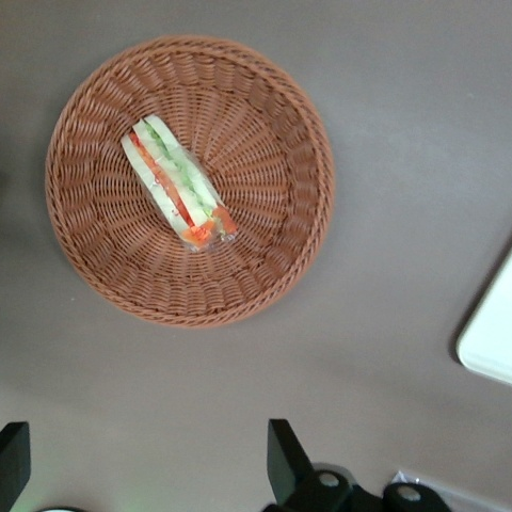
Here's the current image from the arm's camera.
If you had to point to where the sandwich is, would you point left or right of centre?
Left.
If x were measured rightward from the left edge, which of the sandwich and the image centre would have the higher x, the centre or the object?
The centre.
